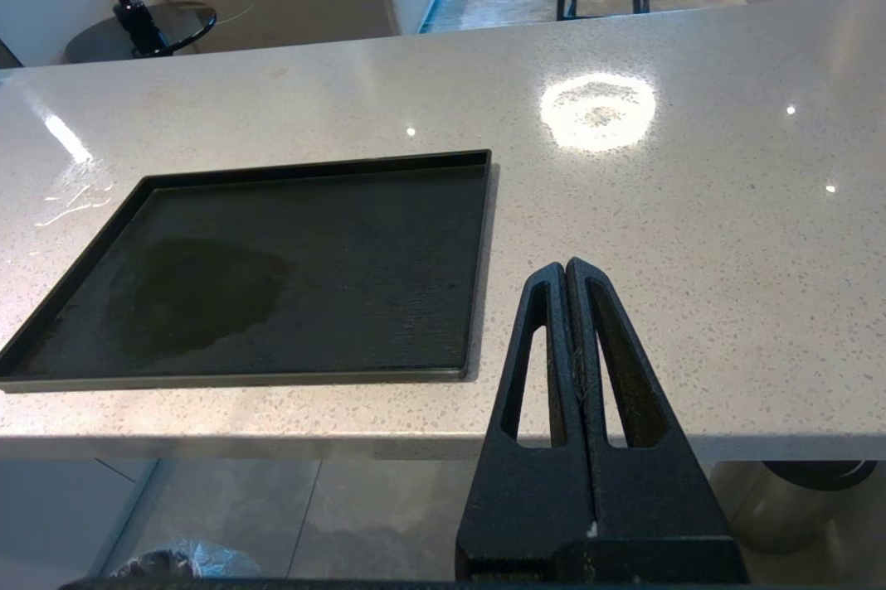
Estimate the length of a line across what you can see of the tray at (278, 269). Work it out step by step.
Real size ≈ 35.7 cm
Endpoints: (63, 276), (478, 264)
Apparent size = √((478 - 63)² + (276 - 264)²) = 415 px
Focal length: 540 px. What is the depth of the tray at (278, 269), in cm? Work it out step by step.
Depth = focal length × real size / apparent size = 540 × 35.7 / 415 = 46.5 cm
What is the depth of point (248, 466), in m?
1.224
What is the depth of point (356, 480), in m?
1.179
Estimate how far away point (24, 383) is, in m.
0.385
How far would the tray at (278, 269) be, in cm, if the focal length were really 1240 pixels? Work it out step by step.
Depth = focal length × real size / apparent size = 1240 × 35.7 / 415 = 106.7 cm
